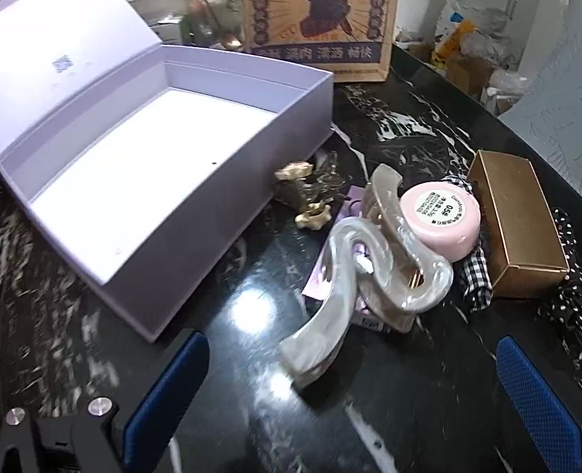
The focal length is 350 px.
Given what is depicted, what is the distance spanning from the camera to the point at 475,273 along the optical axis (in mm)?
169

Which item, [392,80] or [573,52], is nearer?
[392,80]

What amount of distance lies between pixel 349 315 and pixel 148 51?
1.153ft

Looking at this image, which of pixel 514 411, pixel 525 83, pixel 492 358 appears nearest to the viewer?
pixel 514 411

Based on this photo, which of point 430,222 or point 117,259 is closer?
point 430,222

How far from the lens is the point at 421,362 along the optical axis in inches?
6.63

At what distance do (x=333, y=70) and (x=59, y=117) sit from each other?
28.6cm

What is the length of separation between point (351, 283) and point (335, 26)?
0.899 feet

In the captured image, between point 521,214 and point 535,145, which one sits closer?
point 521,214

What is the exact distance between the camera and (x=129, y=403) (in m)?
0.074

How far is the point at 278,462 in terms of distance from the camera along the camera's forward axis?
14.4 centimetres

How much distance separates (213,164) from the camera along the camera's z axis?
274 millimetres

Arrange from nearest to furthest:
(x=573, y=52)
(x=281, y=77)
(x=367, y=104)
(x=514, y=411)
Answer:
(x=514, y=411)
(x=281, y=77)
(x=367, y=104)
(x=573, y=52)

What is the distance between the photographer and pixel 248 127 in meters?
0.304

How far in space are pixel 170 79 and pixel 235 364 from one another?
1.086 ft

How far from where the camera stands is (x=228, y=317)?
0.196 metres

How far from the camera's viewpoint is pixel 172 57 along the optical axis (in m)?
0.339

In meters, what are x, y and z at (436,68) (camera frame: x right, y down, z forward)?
(0.825, -1.000, 1.751)

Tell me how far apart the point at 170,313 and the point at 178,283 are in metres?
0.019

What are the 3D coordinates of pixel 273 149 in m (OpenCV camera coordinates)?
(-0.013, -0.057, 0.227)

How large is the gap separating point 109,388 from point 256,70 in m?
0.278

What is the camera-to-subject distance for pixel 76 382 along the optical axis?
0.564 feet

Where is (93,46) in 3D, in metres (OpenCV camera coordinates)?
(-0.221, -0.196, 0.288)
